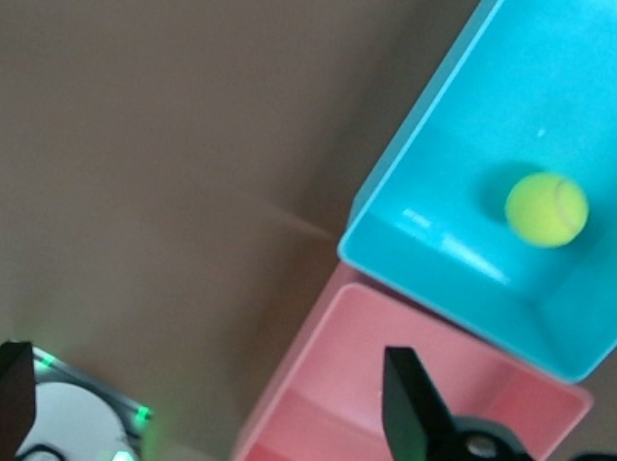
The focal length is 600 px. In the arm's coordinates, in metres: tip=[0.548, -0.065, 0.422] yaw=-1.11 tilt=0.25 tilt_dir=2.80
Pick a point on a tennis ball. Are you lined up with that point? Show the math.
Tennis ball: at (545, 203)
Going straight down, the gripper lands at: (318, 80)
Offset right in the image ≈ 0.202 m
Offset up in the image ≈ -0.097 m
Image right, in the arm's axes = (cos(yaw), sin(yaw)) = (cos(-1.11), sin(-1.11)) = (0.445, -0.896)
Image up, in the arm's axes = (-sin(yaw), cos(yaw)) = (0.896, 0.445)
Move = offset right × image right + offset up × image up = 0.202 × (0.445, -0.896) + (-0.097) × (0.896, 0.445) = (0.003, -0.224) m
Target = tip + move = (0.548, -0.065) + (0.003, -0.224) = (0.551, -0.289) m
Length of the move = √(0.003² + (-0.224)²) = 0.224 m
Lined up (within 0.02 m)? 0.224 ≥ 0.02, so no
